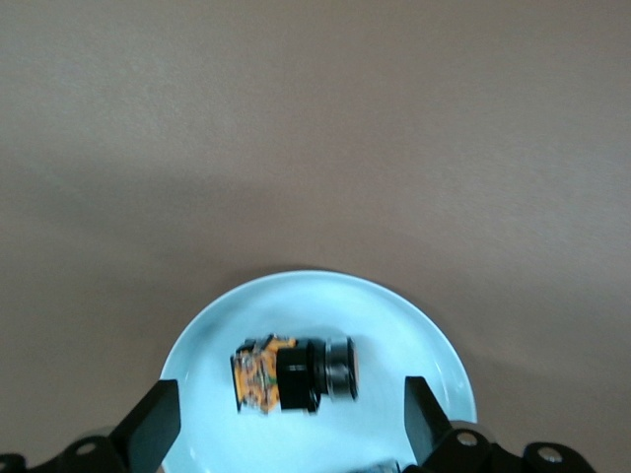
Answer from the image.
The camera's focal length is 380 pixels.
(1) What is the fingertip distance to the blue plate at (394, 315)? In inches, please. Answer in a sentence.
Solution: The distance from the fingertips to the blue plate at (394, 315) is 3.3 inches.
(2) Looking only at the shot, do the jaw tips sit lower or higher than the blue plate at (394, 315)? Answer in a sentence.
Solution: The jaw tips are lower in the shot.
